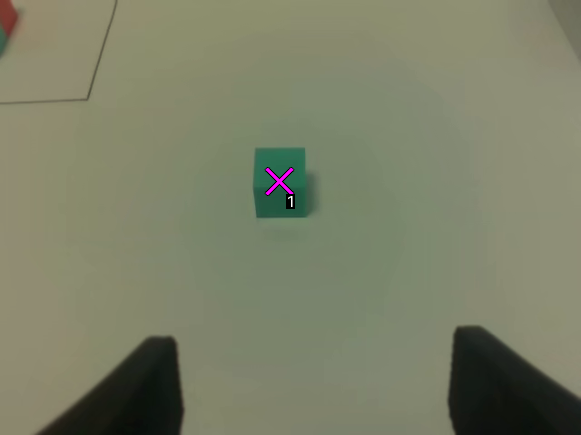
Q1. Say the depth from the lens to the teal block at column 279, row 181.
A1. 39.6 cm

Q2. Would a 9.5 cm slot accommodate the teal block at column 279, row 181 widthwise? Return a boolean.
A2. true

